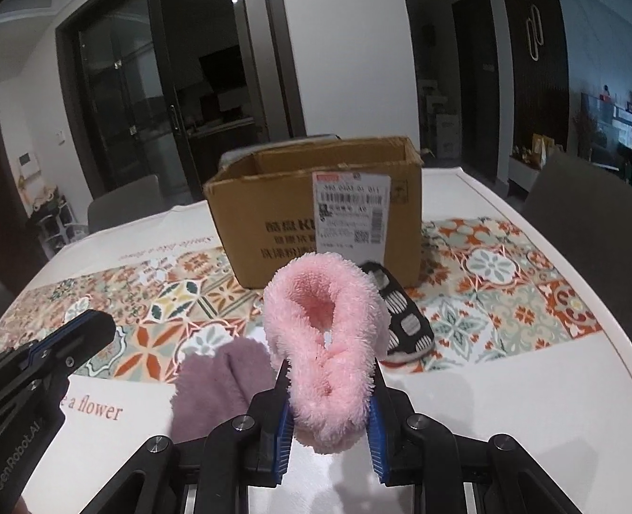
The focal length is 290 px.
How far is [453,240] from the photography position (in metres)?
0.396

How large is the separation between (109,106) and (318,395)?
212.1cm

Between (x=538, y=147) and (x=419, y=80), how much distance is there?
2063mm

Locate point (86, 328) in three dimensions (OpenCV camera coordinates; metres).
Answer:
(-0.112, 0.030, 0.106)

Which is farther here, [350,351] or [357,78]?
[357,78]

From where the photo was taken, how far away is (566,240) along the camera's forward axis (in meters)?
0.365

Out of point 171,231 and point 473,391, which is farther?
point 171,231

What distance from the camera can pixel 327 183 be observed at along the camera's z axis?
0.882ft

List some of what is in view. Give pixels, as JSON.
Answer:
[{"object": "fluffy pink sock", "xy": [324, 339]}]

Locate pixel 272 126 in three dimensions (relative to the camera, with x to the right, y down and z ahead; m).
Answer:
(-0.253, -0.756, 1.555)

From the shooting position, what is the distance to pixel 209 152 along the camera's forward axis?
325.2cm

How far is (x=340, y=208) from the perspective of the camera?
28.2 cm

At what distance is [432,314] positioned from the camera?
0.286 m

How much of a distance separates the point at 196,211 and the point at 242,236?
0.446 meters

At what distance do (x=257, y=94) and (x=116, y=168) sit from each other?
106.6cm

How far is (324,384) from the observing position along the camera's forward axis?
0.292 feet

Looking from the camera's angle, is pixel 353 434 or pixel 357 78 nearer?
pixel 353 434

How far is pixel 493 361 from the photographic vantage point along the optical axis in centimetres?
21.9
